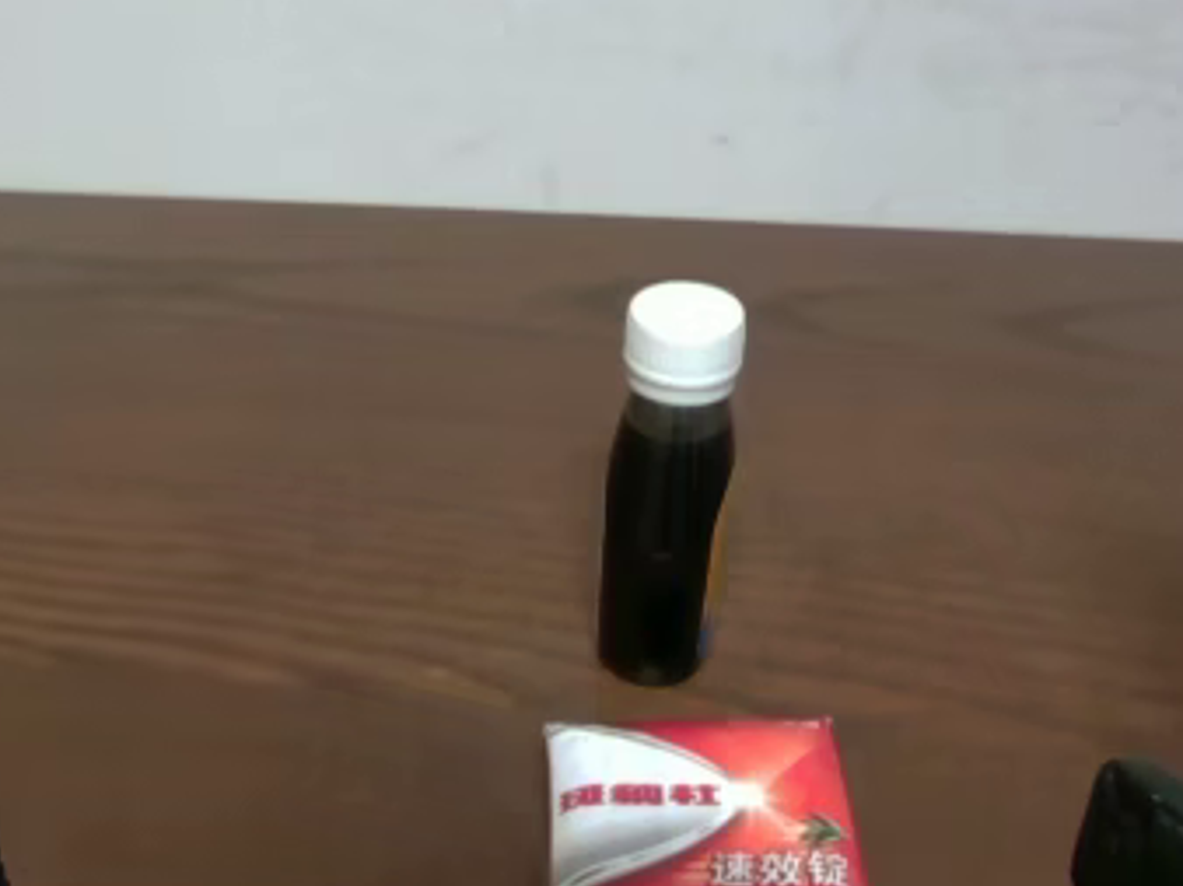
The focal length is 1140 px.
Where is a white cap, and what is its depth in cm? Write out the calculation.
Position in the image: (687, 316)
Edge pixels: (684, 281), (684, 404)
Apparent span = 404 - 281 = 123 px
True span ≈ 3.2 cm
Distance = focal length × true span / apparent span = 1140 × 3.2 / 123 = 29.7 cm
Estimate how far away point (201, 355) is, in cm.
49.4
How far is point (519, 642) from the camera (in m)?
0.348
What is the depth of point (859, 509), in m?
0.399
